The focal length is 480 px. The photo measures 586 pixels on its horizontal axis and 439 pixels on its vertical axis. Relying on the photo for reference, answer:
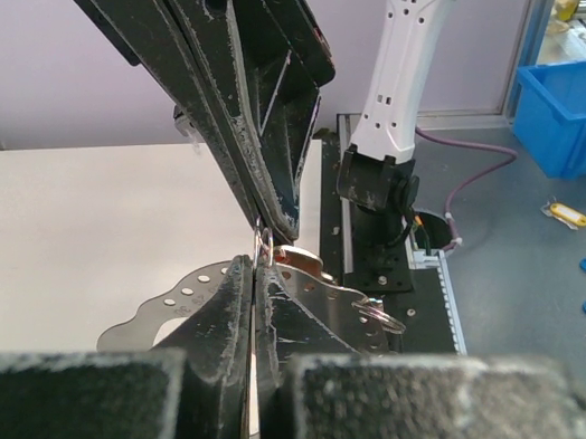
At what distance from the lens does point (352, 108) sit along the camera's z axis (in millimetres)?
892

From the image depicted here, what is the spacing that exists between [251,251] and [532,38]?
0.56m

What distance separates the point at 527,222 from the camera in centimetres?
67.9

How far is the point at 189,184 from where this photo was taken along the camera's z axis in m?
0.79

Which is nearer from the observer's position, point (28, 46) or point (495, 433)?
point (495, 433)

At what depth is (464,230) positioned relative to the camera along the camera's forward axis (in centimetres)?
67.6

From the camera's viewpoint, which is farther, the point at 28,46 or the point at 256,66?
the point at 28,46

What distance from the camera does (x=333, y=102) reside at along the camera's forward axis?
88.3cm

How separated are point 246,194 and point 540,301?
0.54 meters

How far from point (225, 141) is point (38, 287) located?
0.61 metres

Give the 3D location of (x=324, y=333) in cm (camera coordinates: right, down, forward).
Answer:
(0.6, 2.1, 8.8)

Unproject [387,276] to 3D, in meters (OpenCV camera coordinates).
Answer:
(0.117, 0.072, 0.617)

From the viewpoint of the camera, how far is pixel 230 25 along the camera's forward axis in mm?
157

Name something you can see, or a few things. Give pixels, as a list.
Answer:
- keyring (264, 245)

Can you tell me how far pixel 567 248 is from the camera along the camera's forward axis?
25.27 inches

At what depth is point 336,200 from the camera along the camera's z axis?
2.455 ft

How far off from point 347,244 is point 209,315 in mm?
578

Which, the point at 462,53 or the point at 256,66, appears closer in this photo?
the point at 256,66
